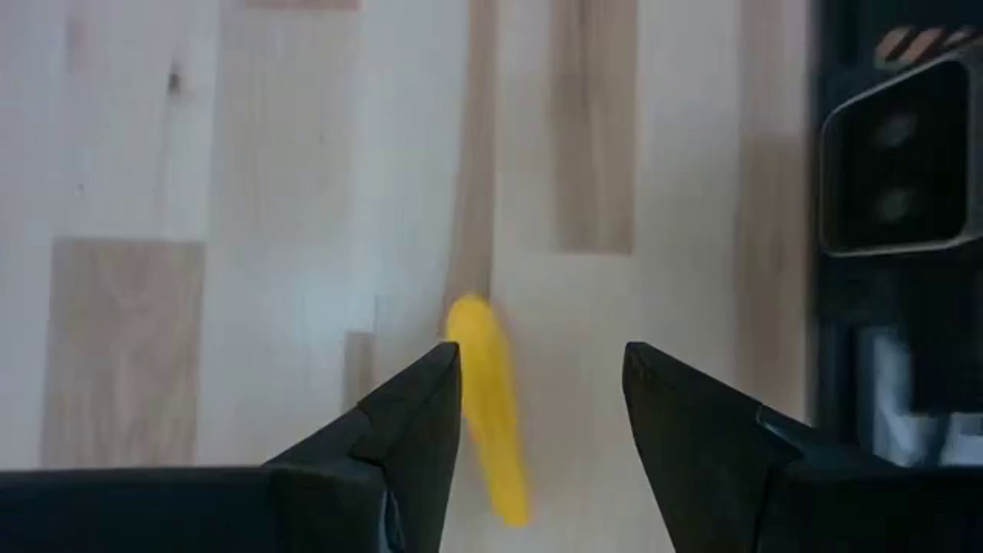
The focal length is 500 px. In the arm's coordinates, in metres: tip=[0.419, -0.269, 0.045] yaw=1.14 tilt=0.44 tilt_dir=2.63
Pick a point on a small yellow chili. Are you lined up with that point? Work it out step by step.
Small yellow chili: pixel (490, 413)
Going straight down, the gripper lands at: (525, 357)
Gap right in the image: about -0.011 m
Gap up in the image: about -0.015 m
Image right, in the arm's axes = (cos(yaw), sin(yaw)) = (cos(1.14), sin(1.14)) = (0.418, 0.909)
Image up, in the arm's axes = (-sin(yaw), cos(yaw)) = (-0.909, 0.418)
Move = gap right * image right + gap up * image up = -0.011 * (0.418, 0.909) + (-0.015) * (-0.909, 0.418) = (0.009, -0.016) m
Goal = tip + move = (0.419, -0.269) + (0.009, -0.016) = (0.428, -0.285) m
Distance to move = sqrt(0.009^2 + (-0.016)^2) = 0.018 m
Lined up (within 0.02 m)? 0.018 < 0.02, so yes
